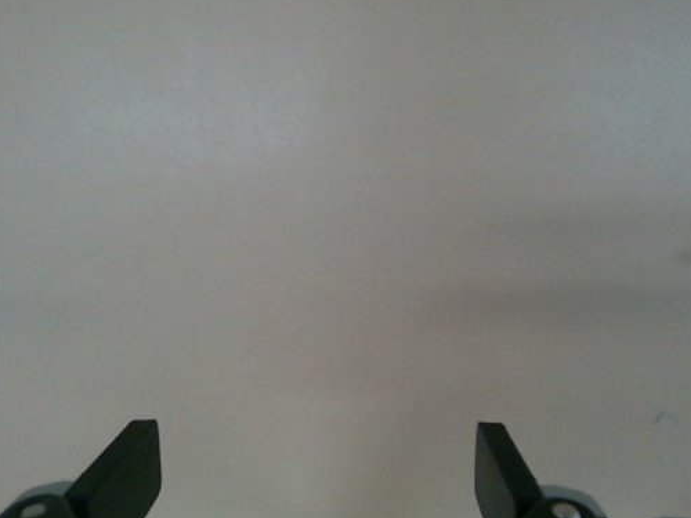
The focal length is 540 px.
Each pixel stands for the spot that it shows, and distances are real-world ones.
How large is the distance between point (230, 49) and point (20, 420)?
52.9 cm

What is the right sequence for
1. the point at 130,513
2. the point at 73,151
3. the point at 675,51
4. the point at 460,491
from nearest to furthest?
1. the point at 130,513
2. the point at 675,51
3. the point at 73,151
4. the point at 460,491

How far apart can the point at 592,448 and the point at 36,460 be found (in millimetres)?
693

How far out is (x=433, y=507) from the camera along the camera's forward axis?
663mm

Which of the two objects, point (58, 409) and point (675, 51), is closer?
point (675, 51)

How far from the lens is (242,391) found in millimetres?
652

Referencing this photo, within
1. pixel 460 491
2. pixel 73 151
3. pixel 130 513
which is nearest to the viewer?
pixel 130 513

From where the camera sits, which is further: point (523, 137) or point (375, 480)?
point (375, 480)

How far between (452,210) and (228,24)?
31.8 cm

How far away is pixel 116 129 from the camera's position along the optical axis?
0.604 metres

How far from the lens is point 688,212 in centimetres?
57.9

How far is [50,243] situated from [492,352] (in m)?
0.536

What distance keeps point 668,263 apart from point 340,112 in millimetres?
402

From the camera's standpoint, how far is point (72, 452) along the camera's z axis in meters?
0.682

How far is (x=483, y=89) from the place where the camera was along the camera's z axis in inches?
22.44

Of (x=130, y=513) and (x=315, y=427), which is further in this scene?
(x=315, y=427)

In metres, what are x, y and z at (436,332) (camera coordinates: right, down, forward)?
(0.105, 0.085, 0.622)

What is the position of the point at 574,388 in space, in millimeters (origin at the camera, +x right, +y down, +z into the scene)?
(268, 152, 624)

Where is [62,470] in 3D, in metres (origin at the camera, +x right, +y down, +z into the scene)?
(-0.362, 0.271, 0.688)

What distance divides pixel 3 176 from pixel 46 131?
0.076m

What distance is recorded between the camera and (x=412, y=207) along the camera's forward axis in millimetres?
598

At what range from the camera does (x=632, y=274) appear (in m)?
0.596

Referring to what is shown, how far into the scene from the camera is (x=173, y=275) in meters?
0.630
